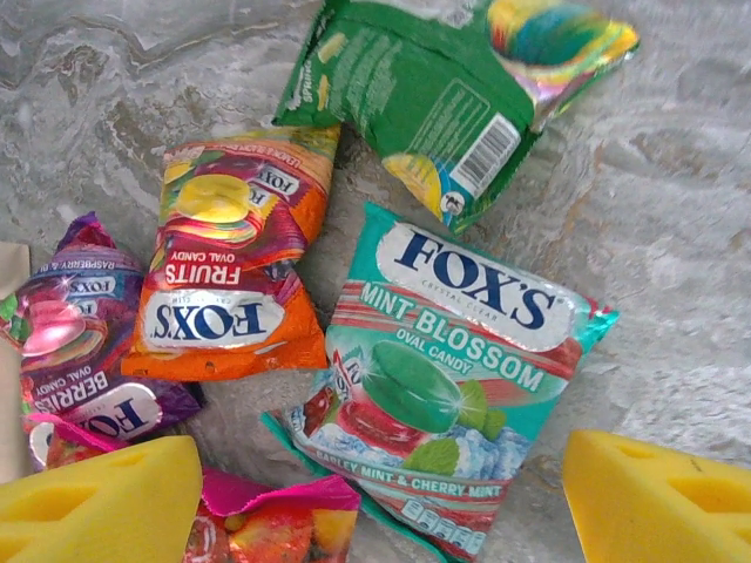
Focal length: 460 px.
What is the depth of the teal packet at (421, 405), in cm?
22.5
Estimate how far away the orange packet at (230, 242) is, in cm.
28.1
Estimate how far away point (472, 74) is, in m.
0.202
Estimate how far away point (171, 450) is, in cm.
8.3
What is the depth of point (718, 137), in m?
0.210
